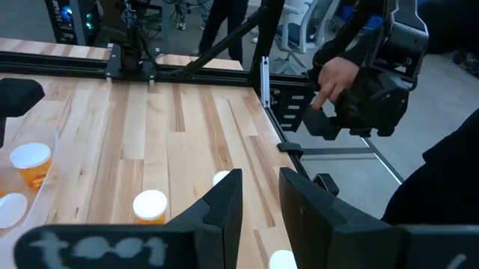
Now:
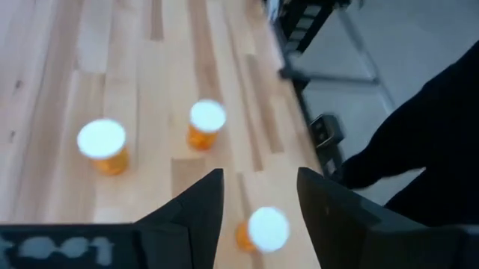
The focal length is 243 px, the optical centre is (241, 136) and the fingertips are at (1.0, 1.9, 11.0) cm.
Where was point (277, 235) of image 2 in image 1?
out of view
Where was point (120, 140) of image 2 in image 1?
[163, 205]
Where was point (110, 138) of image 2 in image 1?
[156, 203]
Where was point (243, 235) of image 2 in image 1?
out of view
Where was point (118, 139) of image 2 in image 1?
[162, 203]
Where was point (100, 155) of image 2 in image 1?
[149, 217]
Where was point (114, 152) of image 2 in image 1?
[159, 215]
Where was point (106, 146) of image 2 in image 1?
[153, 211]
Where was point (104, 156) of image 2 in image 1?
[151, 218]
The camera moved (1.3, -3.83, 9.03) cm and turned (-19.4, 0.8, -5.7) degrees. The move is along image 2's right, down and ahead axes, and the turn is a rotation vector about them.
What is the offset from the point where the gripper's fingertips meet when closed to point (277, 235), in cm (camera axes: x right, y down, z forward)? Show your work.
Match in image 1: out of view, so can't triangulate
Estimated depth ~ 25.9 cm
Right of the camera = (x - centre x) * depth / focal length = (277 - 241) * 25.9 / 243 = 3.8 cm
Down from the camera = (y - centre y) * depth / focal length = (235 - 136) * 25.9 / 243 = 10.6 cm
Offset = (right, down, depth) - fingertips = (3.8, 10.6, 25.9) - (1.0, 1.9, 11.0) = (2.8, 8.7, 14.9) cm
Is that point where the fingertips would close? no
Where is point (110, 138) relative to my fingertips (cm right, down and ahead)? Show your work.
Match in image 1: (156, 203)
Lens distortion: small
Corrected for the turn = (156, 203) rotated by (19.4, -0.8, 5.7) degrees = (153, 111)
Parallax in x = 153 - 110 = 43 px
Pixels from centre = 153 - 241 = -88 px
Depth = (focal length * move right - pixels from centre * move ahead) / parallax = (243 * 1.3 - (-88) * 9.03) / 43 = (315.9 - (-794.64)) / 43 = 1110.54 / 43 = 25.8 cm
Right of the camera = (x - centre x) * depth / focal length = (110 - 241) * 25.8 / 243 = -13.9 cm
Down from the camera = (y - centre y) * depth / focal length = (138 - 136) * 25.8 / 243 = 0.2 cm
Offset = (right, down, depth) - fingertips = (-13.9, 0.2, 25.8) - (1.0, 1.9, 11.0) = (-14.9, -1.7, 14.8) cm
Is that point where the fingertips would close? no
